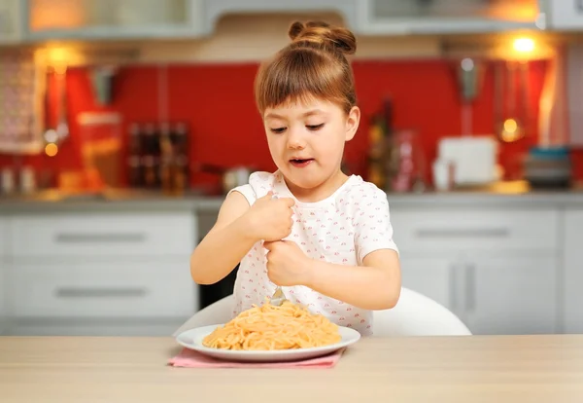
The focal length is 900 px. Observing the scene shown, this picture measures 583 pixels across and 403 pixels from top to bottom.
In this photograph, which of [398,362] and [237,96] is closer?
[398,362]

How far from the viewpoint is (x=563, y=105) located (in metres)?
3.68

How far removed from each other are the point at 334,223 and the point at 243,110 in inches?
90.3

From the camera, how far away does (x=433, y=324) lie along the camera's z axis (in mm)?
1522

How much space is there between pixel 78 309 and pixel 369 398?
2462mm

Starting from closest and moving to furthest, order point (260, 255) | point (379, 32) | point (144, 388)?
point (144, 388) → point (260, 255) → point (379, 32)

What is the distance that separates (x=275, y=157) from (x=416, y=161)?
7.59 feet

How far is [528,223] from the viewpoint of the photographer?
3.12 m

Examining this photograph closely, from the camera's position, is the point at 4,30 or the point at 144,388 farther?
the point at 4,30

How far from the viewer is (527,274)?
10.3ft

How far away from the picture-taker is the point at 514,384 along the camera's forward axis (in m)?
0.99

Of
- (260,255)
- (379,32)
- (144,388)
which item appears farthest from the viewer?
(379,32)

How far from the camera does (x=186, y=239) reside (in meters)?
3.19

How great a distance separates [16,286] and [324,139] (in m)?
2.16

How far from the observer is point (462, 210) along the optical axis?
3.14 metres

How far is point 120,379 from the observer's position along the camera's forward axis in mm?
1026

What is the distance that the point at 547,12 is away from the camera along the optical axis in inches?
132

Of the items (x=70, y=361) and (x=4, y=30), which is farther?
(x=4, y=30)

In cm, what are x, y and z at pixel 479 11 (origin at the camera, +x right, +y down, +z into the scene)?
(71, -72, 341)

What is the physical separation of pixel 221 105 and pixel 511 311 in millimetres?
1473

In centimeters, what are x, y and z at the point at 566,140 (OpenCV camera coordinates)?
(113, -25, 369)

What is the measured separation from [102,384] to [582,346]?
0.63m

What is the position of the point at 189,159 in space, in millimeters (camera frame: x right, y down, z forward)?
(-429, -179, 3801)
